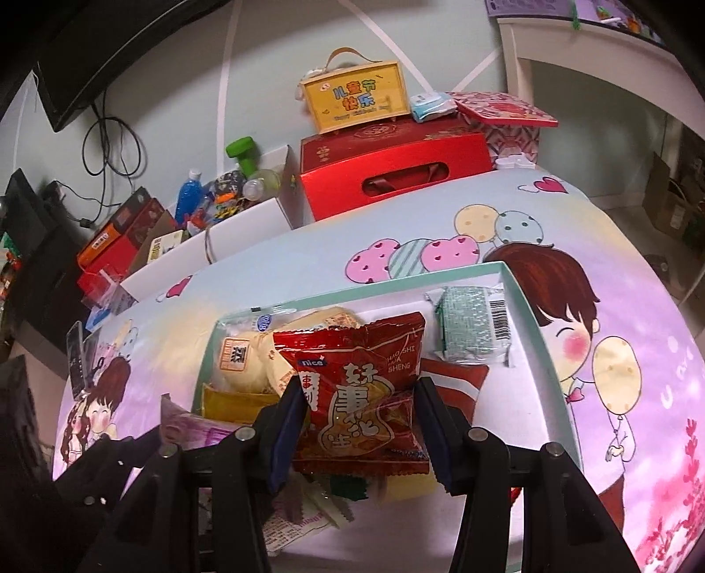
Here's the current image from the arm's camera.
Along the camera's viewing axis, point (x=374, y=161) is 38.8 cm out.
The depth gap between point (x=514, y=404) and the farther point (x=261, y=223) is 23.3 cm.
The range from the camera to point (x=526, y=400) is 16.4 cm.
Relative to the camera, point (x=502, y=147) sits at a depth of 43.7 cm.
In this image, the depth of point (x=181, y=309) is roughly 34.2 cm.
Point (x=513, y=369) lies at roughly 18.0 cm from the camera.
